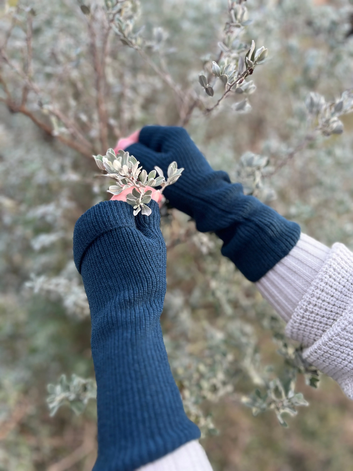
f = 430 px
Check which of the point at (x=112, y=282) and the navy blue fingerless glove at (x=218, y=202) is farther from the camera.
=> the navy blue fingerless glove at (x=218, y=202)
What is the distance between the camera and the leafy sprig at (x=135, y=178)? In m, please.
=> 0.451 m
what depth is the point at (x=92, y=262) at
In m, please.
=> 0.462 m
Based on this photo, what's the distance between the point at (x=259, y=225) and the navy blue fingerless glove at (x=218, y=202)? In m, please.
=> 0.056 m
